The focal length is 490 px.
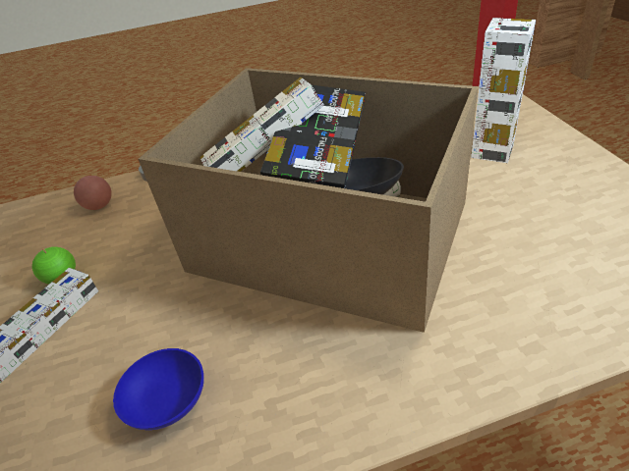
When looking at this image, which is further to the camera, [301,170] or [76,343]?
[76,343]

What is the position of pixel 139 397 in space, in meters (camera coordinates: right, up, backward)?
(-0.226, -0.210, -0.642)

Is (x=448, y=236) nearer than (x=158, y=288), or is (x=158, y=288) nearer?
(x=448, y=236)

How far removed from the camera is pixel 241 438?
591 millimetres

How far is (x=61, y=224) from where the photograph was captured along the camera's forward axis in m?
0.96

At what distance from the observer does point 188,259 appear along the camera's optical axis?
2.591ft

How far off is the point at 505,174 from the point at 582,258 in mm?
241

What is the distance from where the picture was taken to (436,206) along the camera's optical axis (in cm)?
56.5

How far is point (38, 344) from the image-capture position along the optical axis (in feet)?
2.40

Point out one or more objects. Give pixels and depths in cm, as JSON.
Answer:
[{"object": "box", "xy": [318, 141], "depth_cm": 70.9}, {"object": "bowl", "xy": [158, 389], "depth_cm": 65.1}]

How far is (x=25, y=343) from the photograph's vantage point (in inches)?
28.04

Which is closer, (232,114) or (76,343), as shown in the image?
(76,343)

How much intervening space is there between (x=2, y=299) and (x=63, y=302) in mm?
147

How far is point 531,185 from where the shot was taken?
2.905 ft

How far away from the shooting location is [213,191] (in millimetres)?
656

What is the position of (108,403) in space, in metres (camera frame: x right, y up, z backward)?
(-0.267, -0.219, -0.648)

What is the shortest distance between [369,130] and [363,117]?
25mm

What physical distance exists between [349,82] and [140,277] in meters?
0.47
